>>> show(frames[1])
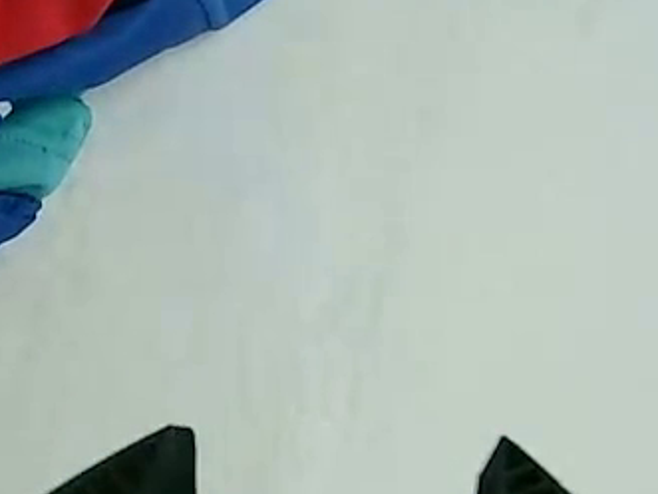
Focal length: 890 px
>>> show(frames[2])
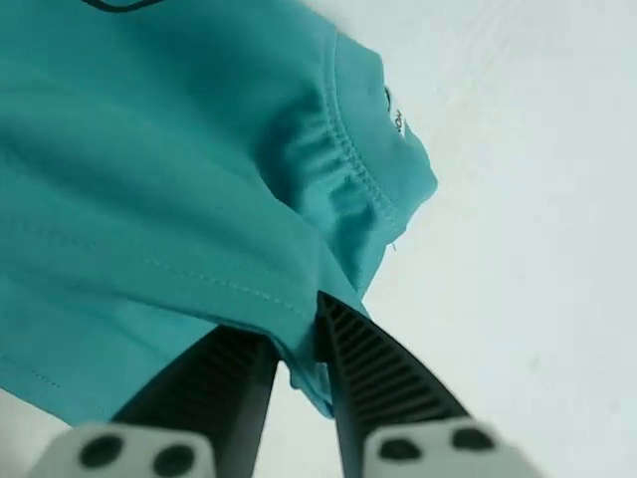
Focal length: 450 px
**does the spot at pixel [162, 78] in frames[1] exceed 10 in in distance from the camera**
yes

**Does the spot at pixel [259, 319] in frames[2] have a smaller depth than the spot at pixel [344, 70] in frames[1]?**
yes

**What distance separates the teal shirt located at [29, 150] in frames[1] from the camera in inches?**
10.2

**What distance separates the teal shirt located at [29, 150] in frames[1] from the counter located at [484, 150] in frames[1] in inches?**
7.5

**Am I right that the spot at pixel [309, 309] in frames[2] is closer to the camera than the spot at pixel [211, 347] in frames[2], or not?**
no

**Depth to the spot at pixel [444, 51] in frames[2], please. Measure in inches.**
8.4

